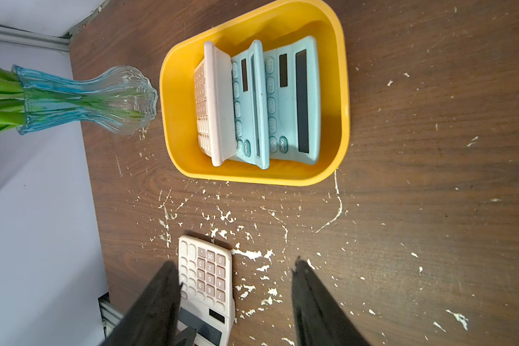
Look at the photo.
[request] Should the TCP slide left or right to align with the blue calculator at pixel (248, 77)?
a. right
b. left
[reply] a
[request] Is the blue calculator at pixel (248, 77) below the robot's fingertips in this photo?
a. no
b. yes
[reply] a
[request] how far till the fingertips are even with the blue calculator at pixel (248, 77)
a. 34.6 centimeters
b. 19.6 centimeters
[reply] b
